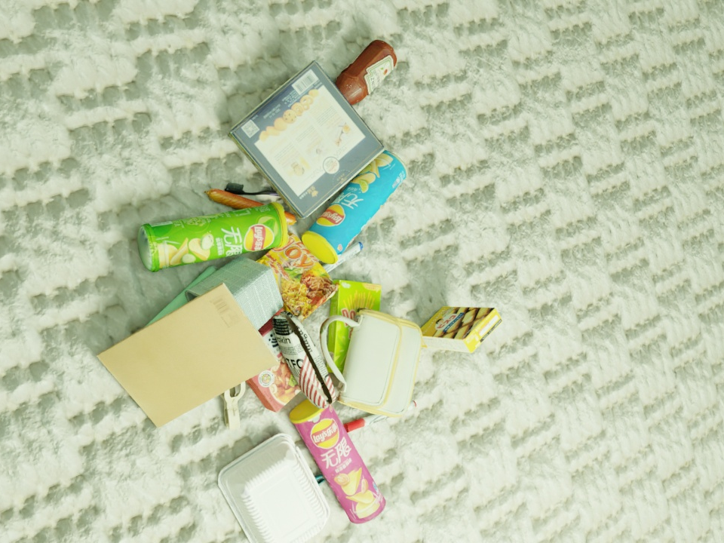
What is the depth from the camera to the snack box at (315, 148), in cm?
110.1
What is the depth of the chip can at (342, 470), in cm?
112.4
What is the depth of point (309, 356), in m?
1.023
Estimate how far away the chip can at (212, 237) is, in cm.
103.4
